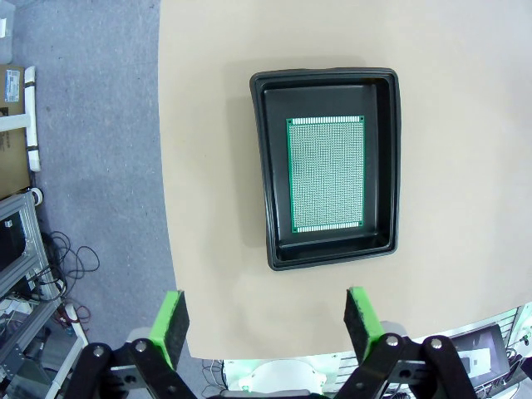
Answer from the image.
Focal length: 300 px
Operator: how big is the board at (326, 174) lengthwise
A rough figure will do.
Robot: 5 in.
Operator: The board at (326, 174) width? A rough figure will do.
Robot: 3 in.
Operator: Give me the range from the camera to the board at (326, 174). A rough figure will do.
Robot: 12 in.
